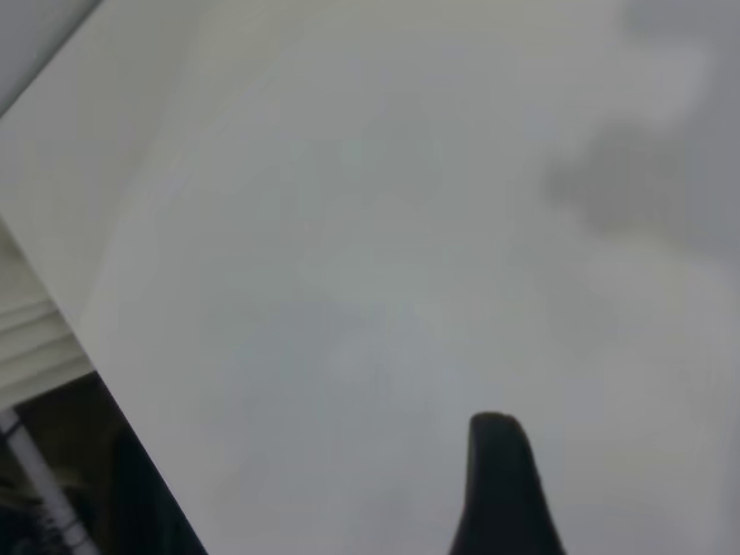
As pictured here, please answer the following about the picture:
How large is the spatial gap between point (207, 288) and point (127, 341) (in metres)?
0.094

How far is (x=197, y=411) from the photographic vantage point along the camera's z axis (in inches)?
23.30

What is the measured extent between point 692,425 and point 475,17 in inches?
10.15

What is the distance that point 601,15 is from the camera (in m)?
0.407

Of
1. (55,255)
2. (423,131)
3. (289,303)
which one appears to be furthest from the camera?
(55,255)

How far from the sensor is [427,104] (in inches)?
18.01

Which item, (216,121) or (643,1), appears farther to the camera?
(216,121)

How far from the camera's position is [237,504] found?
23.51 inches

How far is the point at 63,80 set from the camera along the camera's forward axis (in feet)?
1.872

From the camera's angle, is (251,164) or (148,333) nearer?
(251,164)

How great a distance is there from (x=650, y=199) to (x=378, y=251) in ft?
0.544

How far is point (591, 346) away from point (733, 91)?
0.508 ft

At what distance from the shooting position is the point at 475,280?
47.2cm

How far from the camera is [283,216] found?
518mm

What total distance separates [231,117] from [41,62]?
166 millimetres

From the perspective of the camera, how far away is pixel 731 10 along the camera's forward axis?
1.251 ft

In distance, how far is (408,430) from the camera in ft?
1.697

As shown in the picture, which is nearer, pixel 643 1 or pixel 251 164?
pixel 643 1

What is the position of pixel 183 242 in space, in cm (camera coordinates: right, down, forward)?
(-13.4, -2.5, 55.9)

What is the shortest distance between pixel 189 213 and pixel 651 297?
12.31 inches

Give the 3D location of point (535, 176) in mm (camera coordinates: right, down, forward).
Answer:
(94, -57, 442)

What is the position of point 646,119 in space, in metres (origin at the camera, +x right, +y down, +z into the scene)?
(0.144, -0.082, 0.410)

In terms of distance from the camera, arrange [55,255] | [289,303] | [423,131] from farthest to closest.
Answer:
[55,255] → [289,303] → [423,131]
